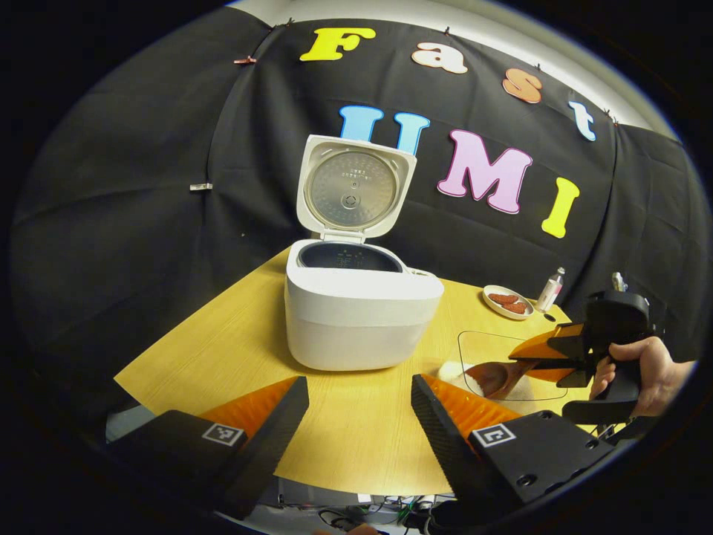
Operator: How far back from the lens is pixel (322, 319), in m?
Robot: 0.289
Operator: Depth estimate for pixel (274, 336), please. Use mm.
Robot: 431
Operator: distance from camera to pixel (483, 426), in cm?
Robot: 7.1
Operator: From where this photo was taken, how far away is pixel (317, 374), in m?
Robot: 0.359
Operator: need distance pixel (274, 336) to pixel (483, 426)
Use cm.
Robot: 42.8
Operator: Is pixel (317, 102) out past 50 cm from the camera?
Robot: Yes.
